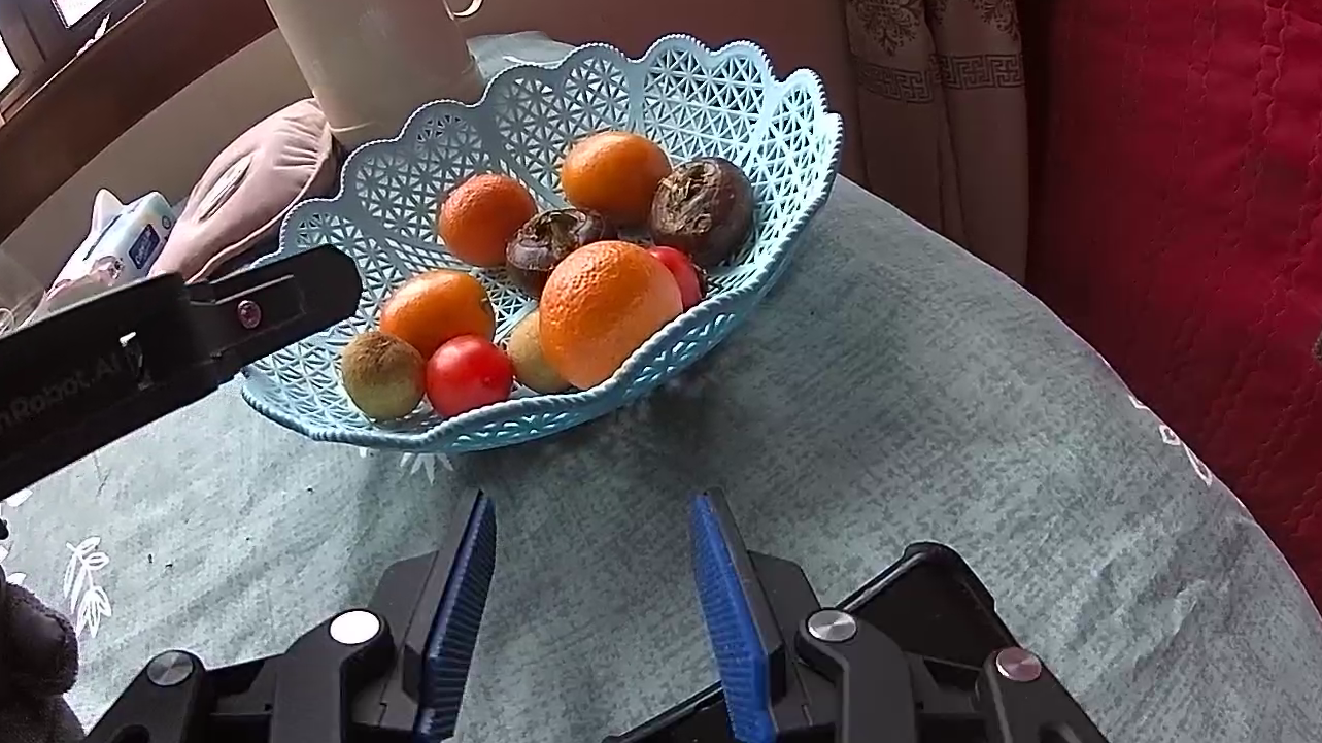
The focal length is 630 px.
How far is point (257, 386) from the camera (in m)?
0.17
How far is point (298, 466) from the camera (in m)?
0.22
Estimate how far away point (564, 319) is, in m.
0.16
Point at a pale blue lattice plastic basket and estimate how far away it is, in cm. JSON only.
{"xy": [706, 104], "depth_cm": 24.5}
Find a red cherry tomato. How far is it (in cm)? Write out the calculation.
Position in the image: (471, 374)
Edges: (425, 386), (509, 358)
Size in pixels = √((509 - 425)² + (386 - 358)²) = 89 px
True size ≈ 2.7 cm
Distance = focal length × true size / size in pixels = 630 × 2.7 / 89 = 19.1 cm
